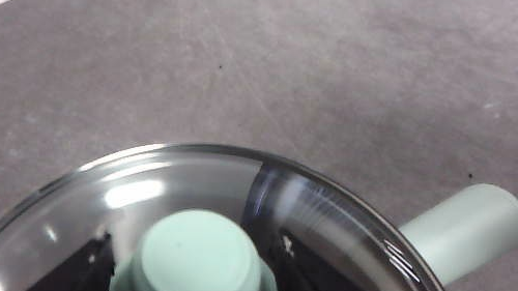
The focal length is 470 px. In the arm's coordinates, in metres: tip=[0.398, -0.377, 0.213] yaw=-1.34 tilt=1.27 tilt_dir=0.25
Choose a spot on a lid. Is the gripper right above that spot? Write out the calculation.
Lid: pixel (125, 190)
Where the gripper would land: (198, 246)
Offset right in the picture ≈ -0.031 m
Offset up in the picture ≈ 0.059 m
Picture right, in the arm's axes = (cos(yaw), sin(yaw)) = (cos(-1.34), sin(-1.34)) = (0.229, -0.973)
Picture up, in the arm's axes = (-sin(yaw), cos(yaw)) = (0.973, 0.229)
Move = offset right × picture right + offset up × picture up = -0.031 × (0.229, -0.973) + 0.059 × (0.973, 0.229) = (0.050, 0.044) m
Goal = tip + move = (0.398, -0.377) + (0.050, 0.044) = (0.448, -0.333) m
Length of the move = √(0.050² + 0.044²) = 0.067 m
Lined up (within 0.02 m)? 0.067 ≥ 0.02, so no
